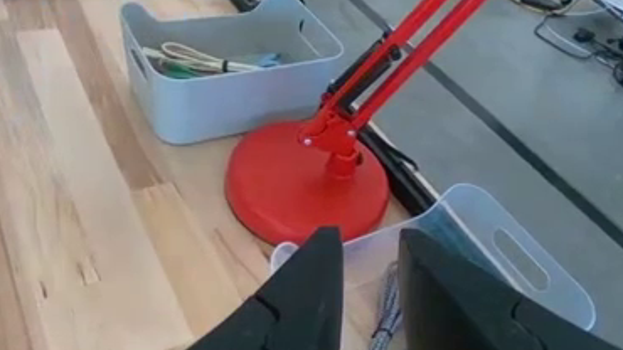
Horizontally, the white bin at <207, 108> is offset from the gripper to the left.
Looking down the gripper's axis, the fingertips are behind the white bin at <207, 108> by thirty-nine centimetres.
